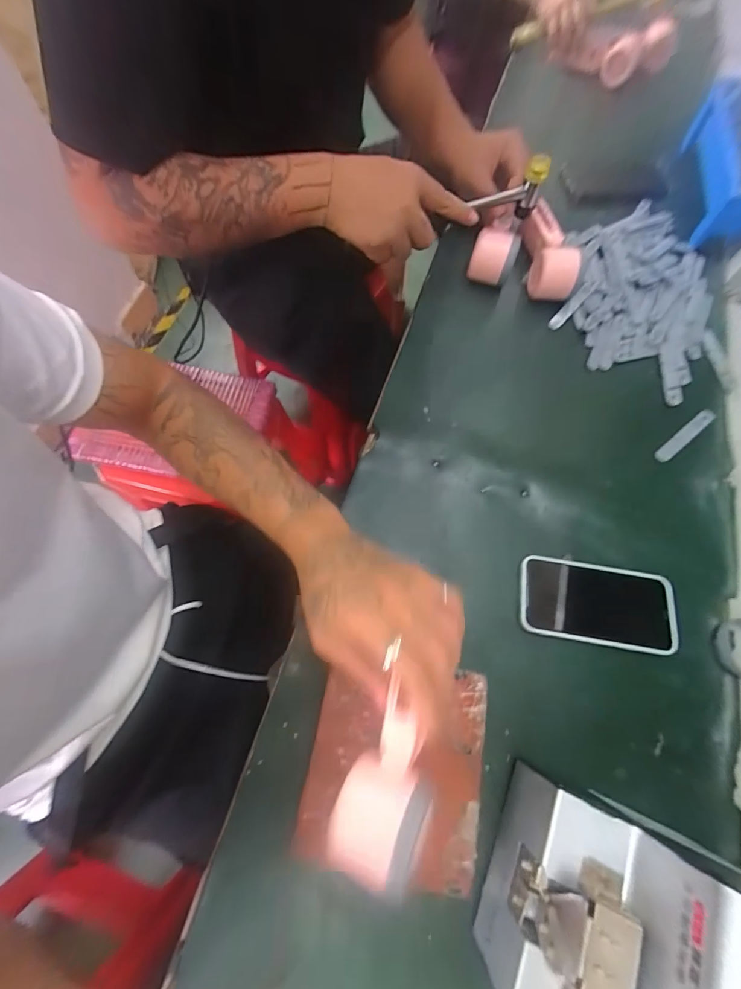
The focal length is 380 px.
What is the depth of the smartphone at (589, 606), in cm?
37.7
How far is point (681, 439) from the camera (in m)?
0.451
